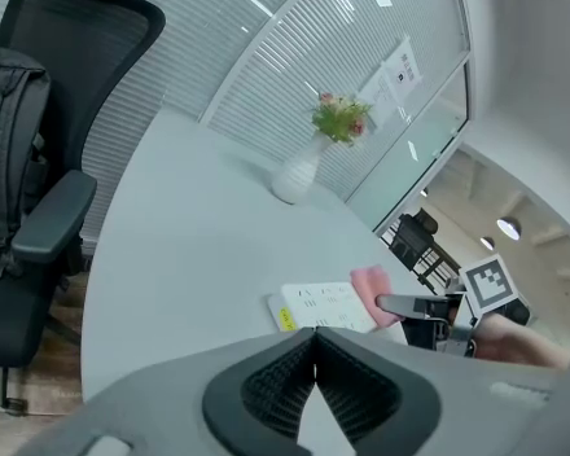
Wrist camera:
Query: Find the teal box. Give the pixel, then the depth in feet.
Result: This photo doesn't show any teal box.
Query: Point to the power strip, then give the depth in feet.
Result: (x=324, y=306), 0.7ft
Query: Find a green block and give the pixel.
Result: I can't spot any green block.
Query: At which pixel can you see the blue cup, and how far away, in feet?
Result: I can't answer that: there isn't a blue cup in the photo.
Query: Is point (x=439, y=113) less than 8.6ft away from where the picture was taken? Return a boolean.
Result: true
